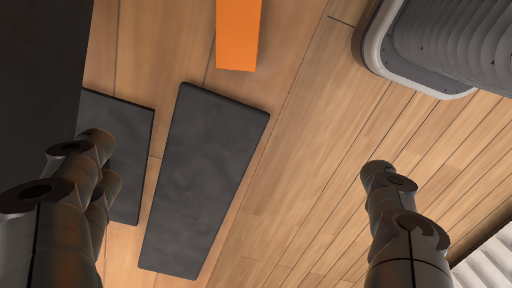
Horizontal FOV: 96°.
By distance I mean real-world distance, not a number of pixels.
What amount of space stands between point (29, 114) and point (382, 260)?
29.8 cm

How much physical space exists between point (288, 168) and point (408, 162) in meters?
0.689

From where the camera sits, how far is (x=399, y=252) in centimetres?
6.7

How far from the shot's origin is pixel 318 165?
135.1 centimetres

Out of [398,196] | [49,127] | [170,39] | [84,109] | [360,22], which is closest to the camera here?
[398,196]

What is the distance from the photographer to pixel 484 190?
1430 mm

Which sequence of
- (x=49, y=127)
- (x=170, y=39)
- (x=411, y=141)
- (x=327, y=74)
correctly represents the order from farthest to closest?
(x=411, y=141) > (x=327, y=74) > (x=170, y=39) > (x=49, y=127)

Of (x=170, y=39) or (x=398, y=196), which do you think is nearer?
(x=398, y=196)

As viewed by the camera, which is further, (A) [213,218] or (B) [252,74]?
(A) [213,218]

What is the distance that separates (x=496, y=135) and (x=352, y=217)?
0.895 metres

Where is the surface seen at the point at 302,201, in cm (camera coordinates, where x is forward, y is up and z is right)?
(148.5, -36.8, 29.8)

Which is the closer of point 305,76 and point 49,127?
point 49,127

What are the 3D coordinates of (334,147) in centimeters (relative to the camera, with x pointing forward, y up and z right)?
(129.2, -2.0, 43.7)

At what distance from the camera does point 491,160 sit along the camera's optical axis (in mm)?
1324

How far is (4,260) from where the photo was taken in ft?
0.156

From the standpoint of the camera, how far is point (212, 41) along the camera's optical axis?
0.355m

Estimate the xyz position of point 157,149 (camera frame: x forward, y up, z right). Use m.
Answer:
(0.448, -0.011, -0.191)

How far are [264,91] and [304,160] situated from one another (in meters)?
0.997

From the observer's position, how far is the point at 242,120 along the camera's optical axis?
1.306 ft

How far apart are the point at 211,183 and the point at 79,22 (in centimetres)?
31.7

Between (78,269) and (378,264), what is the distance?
7.4 cm

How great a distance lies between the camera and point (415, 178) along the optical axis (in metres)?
1.390

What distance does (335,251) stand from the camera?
1.717 meters
